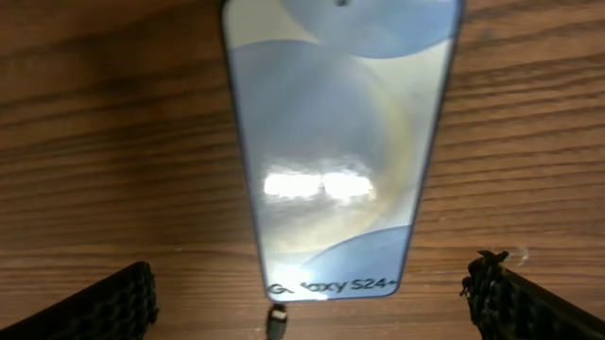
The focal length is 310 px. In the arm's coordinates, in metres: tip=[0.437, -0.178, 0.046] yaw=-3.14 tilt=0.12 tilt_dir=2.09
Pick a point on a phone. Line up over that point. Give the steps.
Phone: pixel (338, 61)
Where the gripper would land: (295, 187)
Gap right in the picture ≈ 0.015 m
Gap up in the picture ≈ 0.055 m
Picture right, in the arm's axes = (cos(yaw), sin(yaw)) = (cos(-3.14), sin(-3.14)) = (-1.000, -0.002)
Picture up, in the arm's axes = (-sin(yaw), cos(yaw)) = (0.002, -1.000)
Move = gap right × picture right + gap up × picture up = 0.015 × (-1.000, -0.002) + 0.055 × (0.002, -1.000) = (-0.015, -0.055) m
New position = tip + move = (0.437, -0.178) + (-0.015, -0.055) = (0.422, -0.233) m
Distance to move = √((-0.015)² + (-0.055)²) = 0.057 m
Lined up to begin with (within 0.02 m)? 0.057 ≥ 0.02, so no
